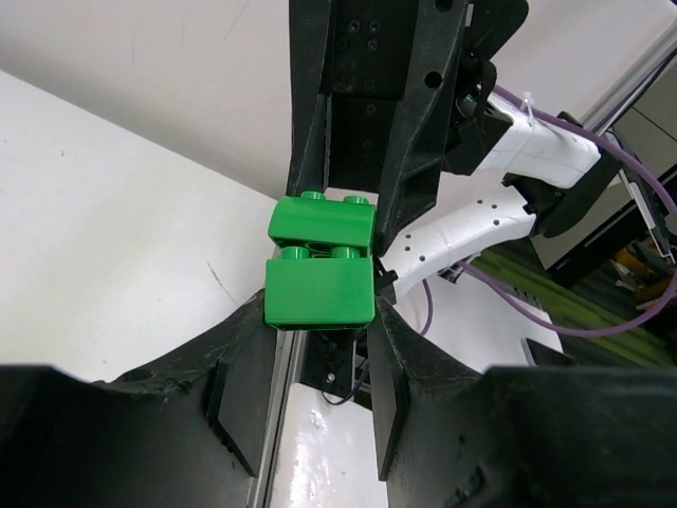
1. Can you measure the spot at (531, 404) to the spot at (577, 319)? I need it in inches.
I get 144.8 in.
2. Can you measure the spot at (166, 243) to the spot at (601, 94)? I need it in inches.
I get 27.0 in.
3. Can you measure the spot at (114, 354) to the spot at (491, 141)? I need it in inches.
I get 16.7 in.
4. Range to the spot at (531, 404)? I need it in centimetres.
3.2 cm, roughly.
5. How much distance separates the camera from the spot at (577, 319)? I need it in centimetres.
Its depth is about 318.9 cm.
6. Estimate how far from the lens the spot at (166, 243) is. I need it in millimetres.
It's 570 mm away.
